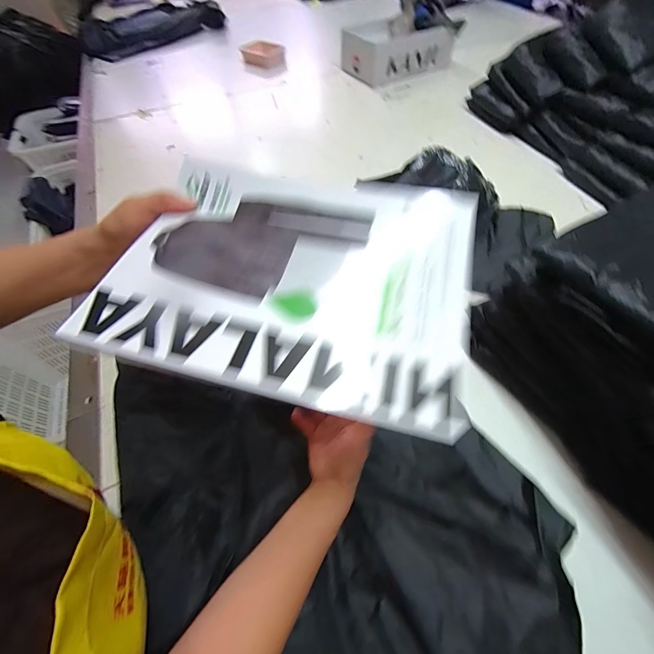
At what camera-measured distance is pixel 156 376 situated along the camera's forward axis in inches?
18.76

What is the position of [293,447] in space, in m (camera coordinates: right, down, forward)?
(-0.047, 0.170, 0.459)

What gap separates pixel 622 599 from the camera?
361 millimetres

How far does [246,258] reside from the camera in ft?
0.929

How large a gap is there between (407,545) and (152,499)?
310 mm

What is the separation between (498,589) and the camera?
1.093ft

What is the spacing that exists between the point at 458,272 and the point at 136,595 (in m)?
0.351

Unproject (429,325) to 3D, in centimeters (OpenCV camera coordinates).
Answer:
(7.8, -0.1, 24.5)

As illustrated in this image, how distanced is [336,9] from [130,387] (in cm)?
237.8

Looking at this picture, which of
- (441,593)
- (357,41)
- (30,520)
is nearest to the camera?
(30,520)

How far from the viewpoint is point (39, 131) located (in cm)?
194.0

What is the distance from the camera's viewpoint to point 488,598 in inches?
13.08

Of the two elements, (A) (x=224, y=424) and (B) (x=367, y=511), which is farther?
(A) (x=224, y=424)

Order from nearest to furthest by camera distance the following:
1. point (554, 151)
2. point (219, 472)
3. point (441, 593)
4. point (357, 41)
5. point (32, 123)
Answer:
1. point (441, 593)
2. point (219, 472)
3. point (554, 151)
4. point (357, 41)
5. point (32, 123)

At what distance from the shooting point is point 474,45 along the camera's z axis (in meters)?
1.317

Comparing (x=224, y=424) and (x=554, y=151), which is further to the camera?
(x=554, y=151)

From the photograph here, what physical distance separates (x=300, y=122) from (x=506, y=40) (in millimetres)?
940

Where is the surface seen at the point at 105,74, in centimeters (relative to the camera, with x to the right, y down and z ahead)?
(-90.3, -103.1, 131.9)

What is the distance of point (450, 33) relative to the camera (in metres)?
1.122

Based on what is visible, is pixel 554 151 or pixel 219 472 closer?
pixel 219 472

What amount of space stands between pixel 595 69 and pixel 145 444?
1198 mm

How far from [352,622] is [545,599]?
7.79 inches

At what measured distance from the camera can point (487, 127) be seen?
0.972 metres
